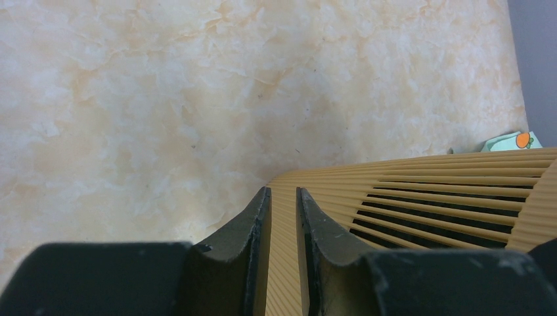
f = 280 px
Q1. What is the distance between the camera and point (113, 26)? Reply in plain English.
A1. Point (113, 26) appears at a camera distance of 28.8 cm.

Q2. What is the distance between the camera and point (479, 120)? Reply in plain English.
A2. Point (479, 120) appears at a camera distance of 51.5 cm.

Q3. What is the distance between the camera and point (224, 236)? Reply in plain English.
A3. Point (224, 236) appears at a camera distance of 8.5 cm.

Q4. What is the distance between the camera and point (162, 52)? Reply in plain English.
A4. Point (162, 52) appears at a camera distance of 30.7 cm.

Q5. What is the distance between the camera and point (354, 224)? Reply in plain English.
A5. Point (354, 224) appears at a camera distance of 18.9 cm.

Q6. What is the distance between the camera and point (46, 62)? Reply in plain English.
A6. Point (46, 62) appears at a camera distance of 26.6 cm.

